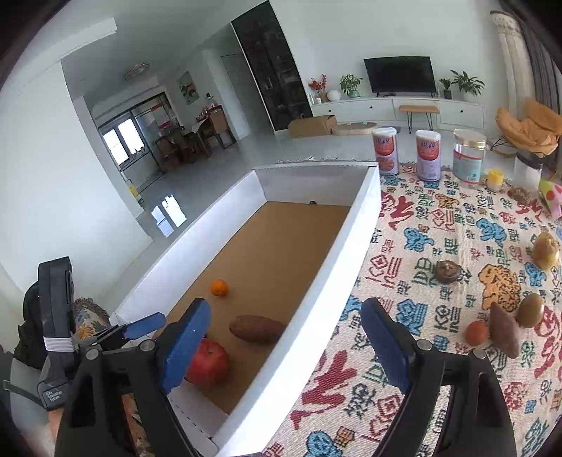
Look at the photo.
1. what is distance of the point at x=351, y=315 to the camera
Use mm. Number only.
277
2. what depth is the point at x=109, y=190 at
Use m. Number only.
1.415
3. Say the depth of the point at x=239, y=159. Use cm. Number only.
299.0
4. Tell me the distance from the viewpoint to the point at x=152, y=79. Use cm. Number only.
344.9
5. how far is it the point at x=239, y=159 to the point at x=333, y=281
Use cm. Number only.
311.9
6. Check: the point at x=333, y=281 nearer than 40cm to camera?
yes
